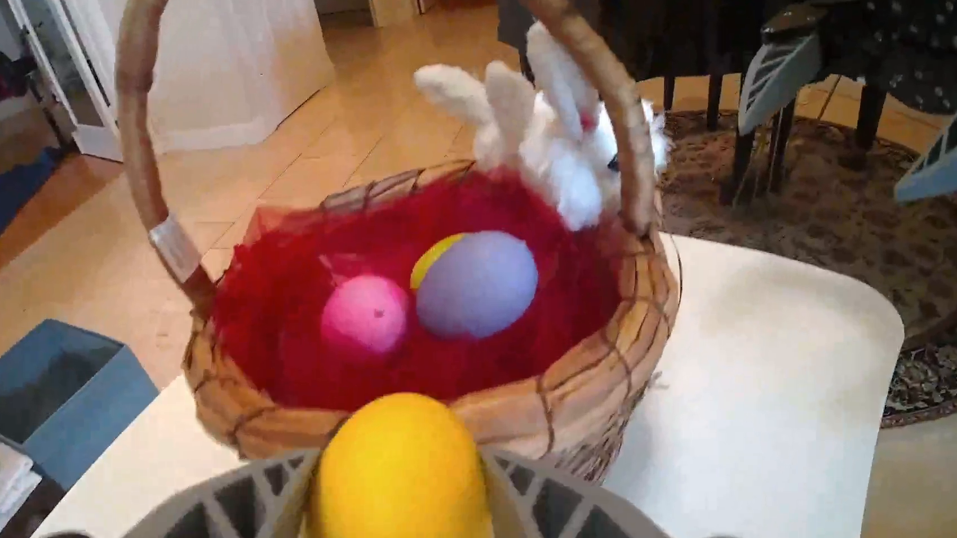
1. If the items were numbered upward starting from the bottom of the picture, which of the yellow egg at (398,521) or the lavender plastic egg at (478,288) gets the smaller number?
[A] the lavender plastic egg
[B] the yellow egg
B
2. For a loop over y counting up from 0 in top-left-origin pixel coordinates, which is reached first, the yellow egg at (398,521) or the lavender plastic egg at (478,288)?
[A] the yellow egg
[B] the lavender plastic egg
B
